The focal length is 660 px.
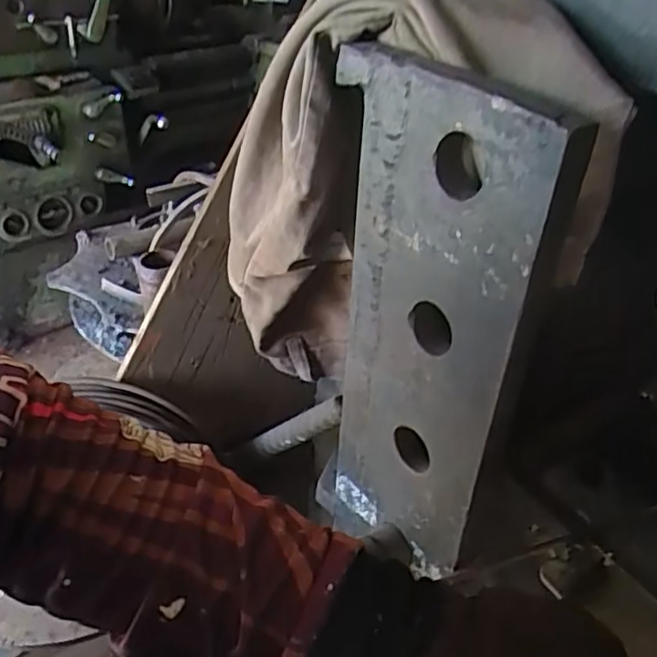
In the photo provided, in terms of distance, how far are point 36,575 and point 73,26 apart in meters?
1.826

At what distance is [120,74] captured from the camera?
194.0 centimetres

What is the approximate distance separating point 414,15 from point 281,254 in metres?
0.168

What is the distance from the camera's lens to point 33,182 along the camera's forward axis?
5.987 ft

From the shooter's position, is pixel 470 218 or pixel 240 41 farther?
pixel 240 41

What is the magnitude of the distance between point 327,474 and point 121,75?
175.9 cm

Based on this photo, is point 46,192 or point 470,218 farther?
point 46,192

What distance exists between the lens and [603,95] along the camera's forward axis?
0.993 ft

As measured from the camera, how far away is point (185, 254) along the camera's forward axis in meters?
0.616

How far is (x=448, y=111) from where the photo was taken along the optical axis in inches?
11.94

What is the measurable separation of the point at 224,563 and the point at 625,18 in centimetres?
30.9

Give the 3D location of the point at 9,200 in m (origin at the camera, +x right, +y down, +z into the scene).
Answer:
(-0.890, -0.358, 1.837)

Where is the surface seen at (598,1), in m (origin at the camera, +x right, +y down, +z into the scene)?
(0.124, -0.151, 0.303)

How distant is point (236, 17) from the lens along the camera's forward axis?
2.169m

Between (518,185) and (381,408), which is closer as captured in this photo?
(518,185)

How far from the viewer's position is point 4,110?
170.7cm

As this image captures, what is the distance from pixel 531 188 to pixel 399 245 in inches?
3.79

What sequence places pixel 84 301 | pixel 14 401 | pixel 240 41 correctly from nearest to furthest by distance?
pixel 14 401
pixel 84 301
pixel 240 41

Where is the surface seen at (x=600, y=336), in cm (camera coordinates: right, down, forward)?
(25.1, 0.7, 60.6)

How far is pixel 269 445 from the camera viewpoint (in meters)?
0.558

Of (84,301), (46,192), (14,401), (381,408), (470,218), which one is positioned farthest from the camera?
(46,192)

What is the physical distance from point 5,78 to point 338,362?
1.662m

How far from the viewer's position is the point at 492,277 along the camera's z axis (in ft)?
1.027
